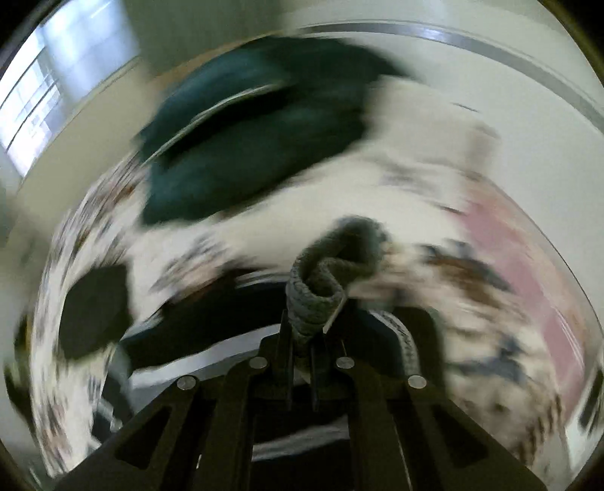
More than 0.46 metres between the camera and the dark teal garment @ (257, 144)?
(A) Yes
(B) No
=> (B)
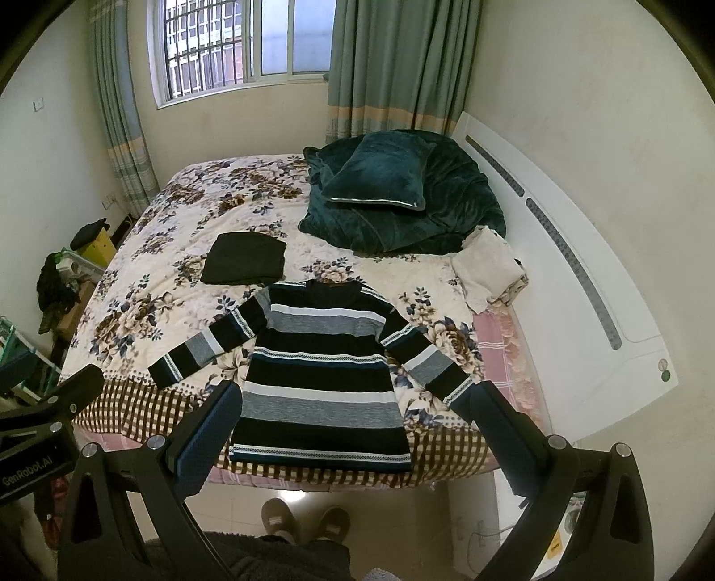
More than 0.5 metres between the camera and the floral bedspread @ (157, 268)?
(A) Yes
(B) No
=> (A)
